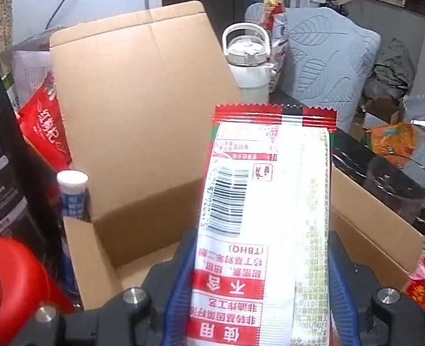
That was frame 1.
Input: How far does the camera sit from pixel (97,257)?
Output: 10.6 in
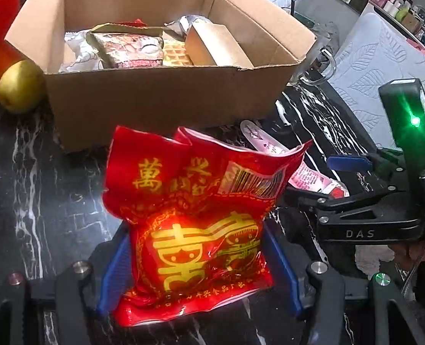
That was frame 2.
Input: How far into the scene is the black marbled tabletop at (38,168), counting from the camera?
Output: 6.4 in
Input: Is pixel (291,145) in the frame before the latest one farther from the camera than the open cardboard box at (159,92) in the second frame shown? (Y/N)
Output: N
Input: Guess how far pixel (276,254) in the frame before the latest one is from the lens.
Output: 4.1 in
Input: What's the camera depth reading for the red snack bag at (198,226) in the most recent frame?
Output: 4.0 in
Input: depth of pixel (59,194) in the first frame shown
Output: 11.9 in
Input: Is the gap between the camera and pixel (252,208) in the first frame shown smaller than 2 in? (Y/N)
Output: N
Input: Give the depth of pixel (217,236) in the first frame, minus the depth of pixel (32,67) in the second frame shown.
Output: -1.9 in
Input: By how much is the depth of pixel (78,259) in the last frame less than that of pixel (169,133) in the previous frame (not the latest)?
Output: 8.5 in
